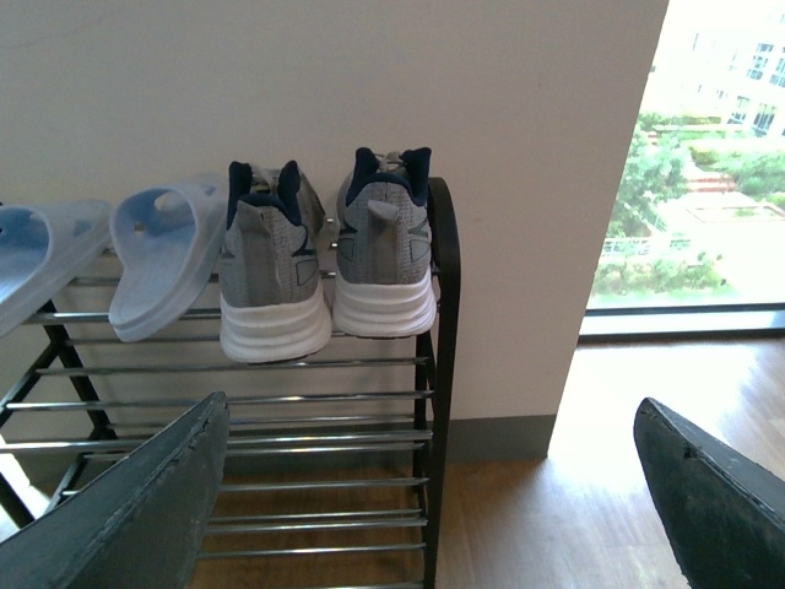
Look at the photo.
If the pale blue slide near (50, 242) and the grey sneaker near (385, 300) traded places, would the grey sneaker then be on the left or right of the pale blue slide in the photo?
Left.
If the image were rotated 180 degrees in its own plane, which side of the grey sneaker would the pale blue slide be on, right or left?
Right.
